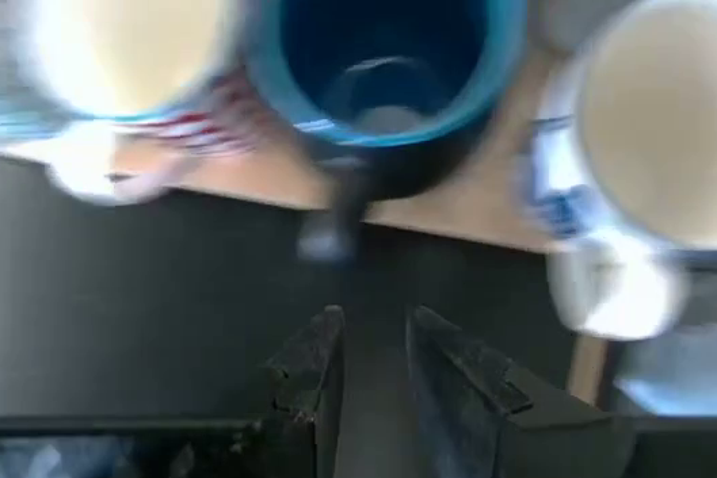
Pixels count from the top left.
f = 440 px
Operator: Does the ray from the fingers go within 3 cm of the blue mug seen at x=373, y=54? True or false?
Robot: false
